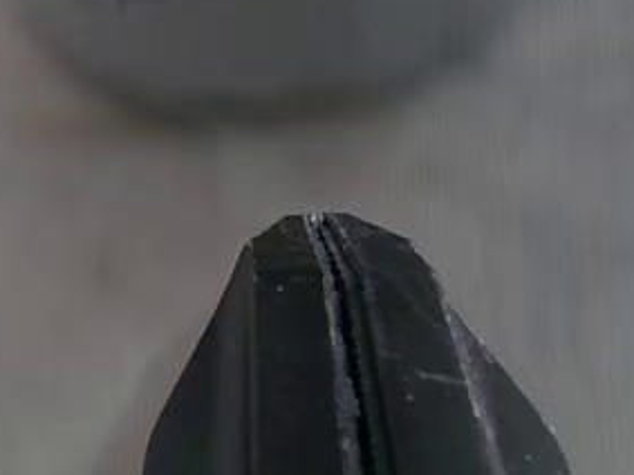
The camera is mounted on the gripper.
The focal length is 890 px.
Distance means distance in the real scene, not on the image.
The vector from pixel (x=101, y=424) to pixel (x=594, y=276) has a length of 6.1 cm.
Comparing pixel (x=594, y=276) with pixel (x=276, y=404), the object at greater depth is pixel (x=594, y=276).
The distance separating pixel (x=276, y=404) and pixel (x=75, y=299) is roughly 5.6 cm.
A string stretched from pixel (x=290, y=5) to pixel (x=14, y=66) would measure 5.3 cm.
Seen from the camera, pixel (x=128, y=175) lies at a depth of 12.0 cm.
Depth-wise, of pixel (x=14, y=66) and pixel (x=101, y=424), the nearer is pixel (x=101, y=424).
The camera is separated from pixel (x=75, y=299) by 11.1 cm.
